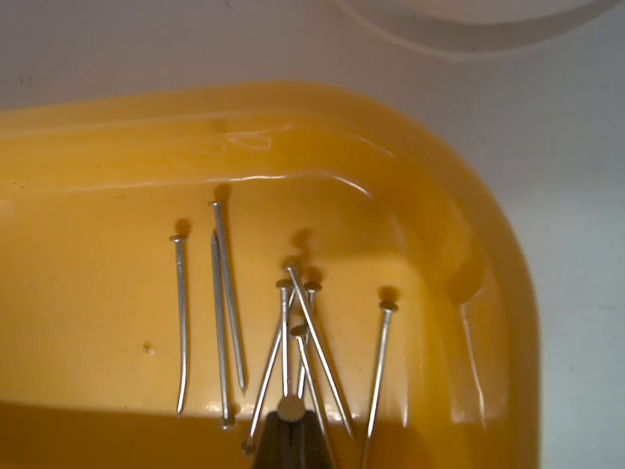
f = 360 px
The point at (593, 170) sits 12.2 centimeters from the camera.
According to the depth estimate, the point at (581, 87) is 11.8 centimeters from the camera.
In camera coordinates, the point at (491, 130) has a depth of 12.3 centimeters.
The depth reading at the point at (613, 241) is 12.5 centimeters.
